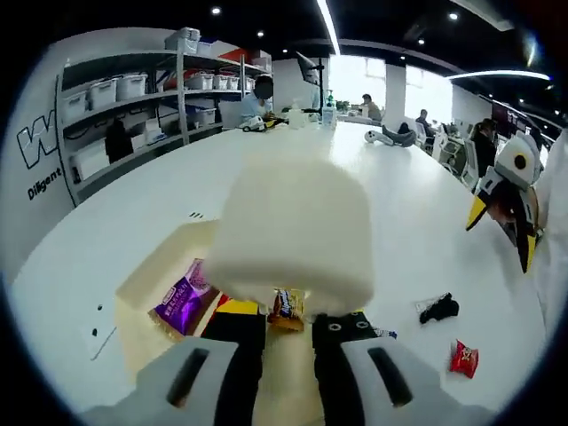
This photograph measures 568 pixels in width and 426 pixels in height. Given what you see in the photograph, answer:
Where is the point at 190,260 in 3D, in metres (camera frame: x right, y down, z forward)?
(-0.102, 0.050, 0.172)

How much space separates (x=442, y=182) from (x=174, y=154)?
95.8 cm

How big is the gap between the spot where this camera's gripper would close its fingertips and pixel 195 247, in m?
0.115

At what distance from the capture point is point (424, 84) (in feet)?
10.927

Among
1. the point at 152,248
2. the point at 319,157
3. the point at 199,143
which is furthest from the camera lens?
the point at 199,143

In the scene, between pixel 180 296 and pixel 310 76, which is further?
pixel 310 76

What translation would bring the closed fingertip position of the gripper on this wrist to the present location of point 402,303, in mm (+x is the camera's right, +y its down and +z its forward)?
(107, 32, 9)

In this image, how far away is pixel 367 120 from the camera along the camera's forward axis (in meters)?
2.762

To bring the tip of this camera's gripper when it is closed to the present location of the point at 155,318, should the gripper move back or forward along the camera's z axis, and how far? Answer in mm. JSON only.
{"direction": "back", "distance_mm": 20}

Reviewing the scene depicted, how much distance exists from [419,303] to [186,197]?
0.384 meters

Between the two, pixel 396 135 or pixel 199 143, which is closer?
pixel 396 135

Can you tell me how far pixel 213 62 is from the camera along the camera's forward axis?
202.7 centimetres

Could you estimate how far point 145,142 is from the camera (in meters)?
1.522

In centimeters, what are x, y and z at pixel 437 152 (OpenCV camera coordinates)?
(331.8, -135.5, 303.4)

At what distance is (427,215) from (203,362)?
33.5cm

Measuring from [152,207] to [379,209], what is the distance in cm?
40.3

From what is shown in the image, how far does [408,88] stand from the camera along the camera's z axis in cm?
364.3

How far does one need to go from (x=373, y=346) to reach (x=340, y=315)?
2.5 cm

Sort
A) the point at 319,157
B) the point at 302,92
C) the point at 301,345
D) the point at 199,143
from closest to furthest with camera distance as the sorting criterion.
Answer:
the point at 301,345
the point at 319,157
the point at 199,143
the point at 302,92

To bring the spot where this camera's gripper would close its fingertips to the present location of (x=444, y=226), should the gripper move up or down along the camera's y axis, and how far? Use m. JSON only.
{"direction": "up", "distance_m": 0.029}

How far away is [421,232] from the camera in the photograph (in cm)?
21.5

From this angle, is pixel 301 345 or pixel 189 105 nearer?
pixel 301 345

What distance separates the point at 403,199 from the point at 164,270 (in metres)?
0.369

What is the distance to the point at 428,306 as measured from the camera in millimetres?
123

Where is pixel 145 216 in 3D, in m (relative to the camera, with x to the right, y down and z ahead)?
(-0.252, 0.007, 0.262)

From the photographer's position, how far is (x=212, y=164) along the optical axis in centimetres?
48.1

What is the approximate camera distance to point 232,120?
1.971m
